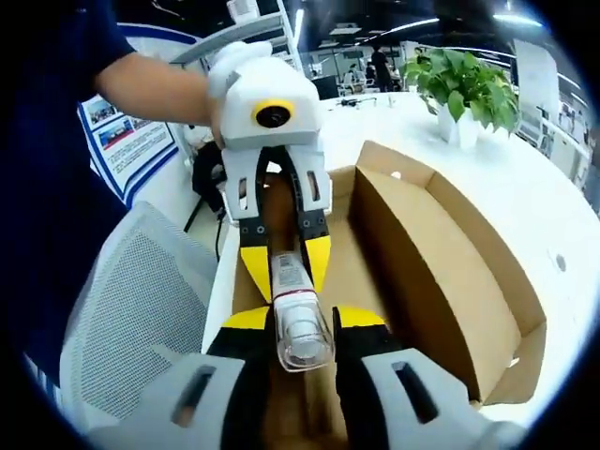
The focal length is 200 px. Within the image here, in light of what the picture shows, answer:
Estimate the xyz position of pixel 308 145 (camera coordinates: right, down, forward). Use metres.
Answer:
(0.007, -0.065, 0.161)

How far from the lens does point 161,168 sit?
4.845ft

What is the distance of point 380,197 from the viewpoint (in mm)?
202

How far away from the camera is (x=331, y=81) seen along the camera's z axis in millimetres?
2178

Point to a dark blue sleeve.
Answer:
(97, 47)

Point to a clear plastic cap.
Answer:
(302,342)

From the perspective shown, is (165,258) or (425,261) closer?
(425,261)

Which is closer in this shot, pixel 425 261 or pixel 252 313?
pixel 252 313

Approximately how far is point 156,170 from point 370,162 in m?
1.86

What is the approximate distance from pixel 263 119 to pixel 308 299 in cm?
11.7

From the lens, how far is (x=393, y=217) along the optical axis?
17.7 centimetres

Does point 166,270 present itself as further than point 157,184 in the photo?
No

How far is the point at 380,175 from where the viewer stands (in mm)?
251

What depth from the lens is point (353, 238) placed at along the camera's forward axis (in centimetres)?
27.5

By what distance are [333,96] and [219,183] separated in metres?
1.88

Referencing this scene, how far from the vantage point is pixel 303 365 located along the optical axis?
0.284ft

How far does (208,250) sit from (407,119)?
83.3 cm

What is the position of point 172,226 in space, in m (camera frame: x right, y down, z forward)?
(-0.206, 0.008, 0.271)

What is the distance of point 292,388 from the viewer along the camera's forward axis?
14.4 centimetres
